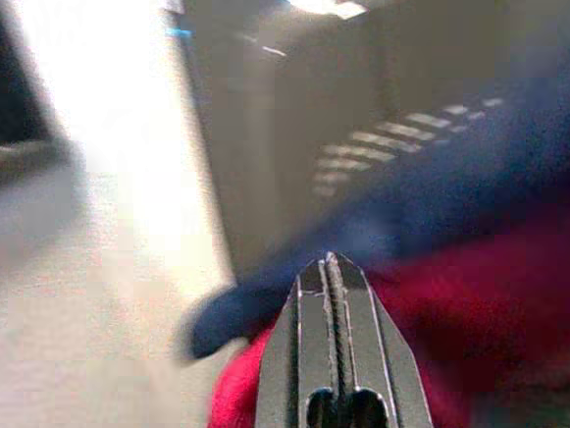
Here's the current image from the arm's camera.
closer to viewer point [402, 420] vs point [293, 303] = Point [402, 420]
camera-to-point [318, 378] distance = 0.071 meters
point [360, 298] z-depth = 0.084 meters
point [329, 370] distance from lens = 0.072 meters
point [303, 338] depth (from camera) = 0.077 meters
